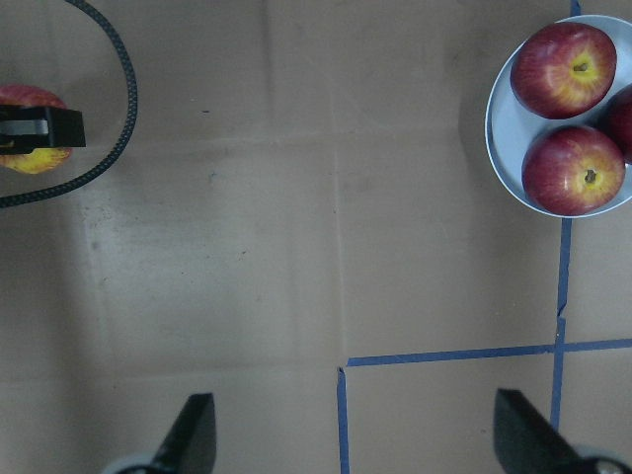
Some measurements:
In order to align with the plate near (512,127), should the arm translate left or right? right
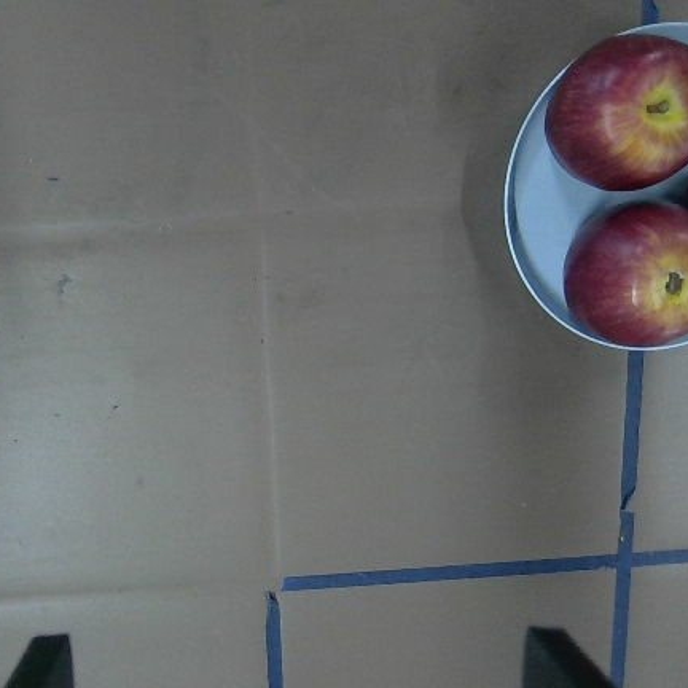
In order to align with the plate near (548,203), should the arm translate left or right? right
